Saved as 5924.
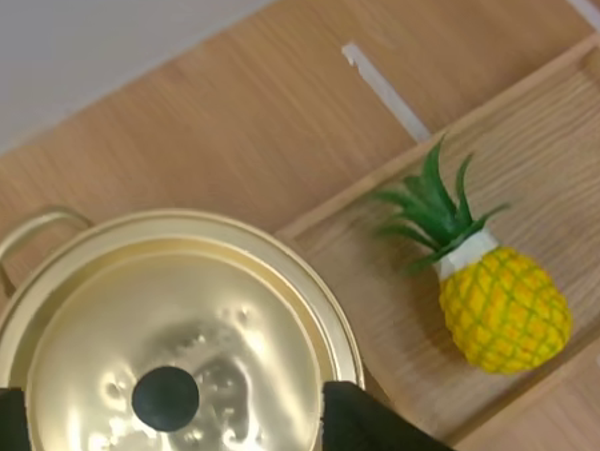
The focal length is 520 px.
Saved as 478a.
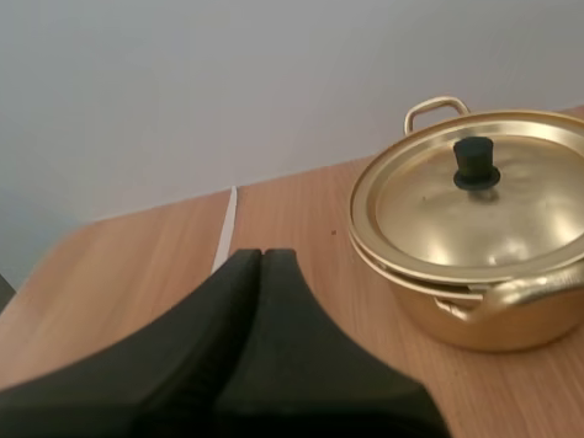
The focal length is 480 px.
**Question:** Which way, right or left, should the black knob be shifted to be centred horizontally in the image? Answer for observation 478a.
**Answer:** Left

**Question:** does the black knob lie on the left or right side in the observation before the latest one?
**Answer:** Left

